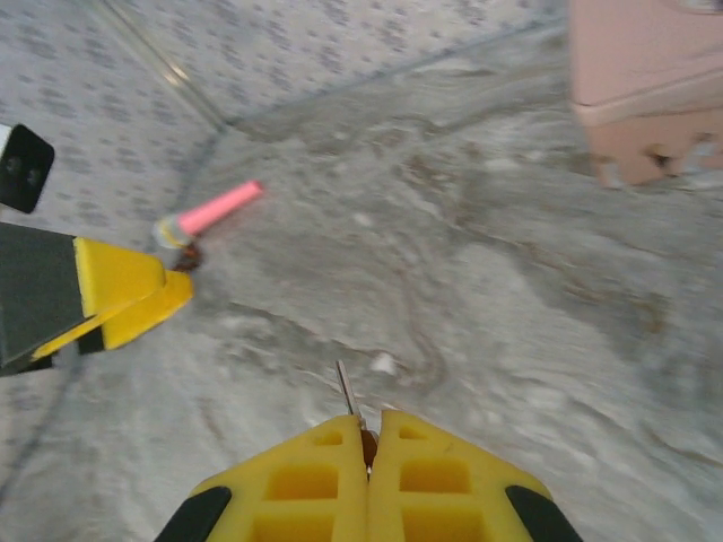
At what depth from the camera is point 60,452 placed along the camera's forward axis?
57.3cm

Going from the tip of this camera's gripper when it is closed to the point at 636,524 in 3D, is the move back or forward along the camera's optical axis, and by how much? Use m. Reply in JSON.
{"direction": "forward", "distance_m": 0.141}

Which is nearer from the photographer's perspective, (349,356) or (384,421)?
(384,421)

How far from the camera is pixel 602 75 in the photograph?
298 mm

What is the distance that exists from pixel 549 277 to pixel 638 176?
0.330ft

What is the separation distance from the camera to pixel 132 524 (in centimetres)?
43.4

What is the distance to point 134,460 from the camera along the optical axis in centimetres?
48.3

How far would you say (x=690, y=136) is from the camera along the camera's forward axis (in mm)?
291

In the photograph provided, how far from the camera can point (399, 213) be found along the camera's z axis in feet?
1.519

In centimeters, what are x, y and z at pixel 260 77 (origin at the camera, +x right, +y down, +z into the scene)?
(-17.8, -33.7, 76.2)

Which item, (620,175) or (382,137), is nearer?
(620,175)

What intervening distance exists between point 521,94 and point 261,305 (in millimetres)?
364

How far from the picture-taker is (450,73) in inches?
21.58

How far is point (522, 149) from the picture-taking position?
418 mm

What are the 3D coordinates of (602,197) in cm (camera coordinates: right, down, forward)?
(19.0, -5.9, 34.7)

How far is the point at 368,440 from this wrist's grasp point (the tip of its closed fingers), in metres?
0.015

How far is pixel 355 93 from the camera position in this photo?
652 mm

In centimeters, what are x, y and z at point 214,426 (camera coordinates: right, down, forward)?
(-15.1, 15.7, 44.6)

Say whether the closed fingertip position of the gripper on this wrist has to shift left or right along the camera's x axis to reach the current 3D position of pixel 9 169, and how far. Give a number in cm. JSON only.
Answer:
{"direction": "left", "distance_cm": 18.2}

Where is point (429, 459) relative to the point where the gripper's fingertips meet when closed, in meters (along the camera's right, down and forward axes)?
(0.010, -0.005, -0.022)

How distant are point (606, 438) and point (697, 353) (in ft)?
0.243

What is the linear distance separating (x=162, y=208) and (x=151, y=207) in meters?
0.019

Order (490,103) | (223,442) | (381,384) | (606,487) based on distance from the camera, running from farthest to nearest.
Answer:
(490,103) → (223,442) → (381,384) → (606,487)

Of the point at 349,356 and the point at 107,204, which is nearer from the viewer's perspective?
the point at 349,356

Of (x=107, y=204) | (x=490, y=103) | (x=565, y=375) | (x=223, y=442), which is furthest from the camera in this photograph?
(x=107, y=204)

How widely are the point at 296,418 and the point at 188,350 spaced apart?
0.214 meters

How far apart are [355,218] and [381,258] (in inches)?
2.99
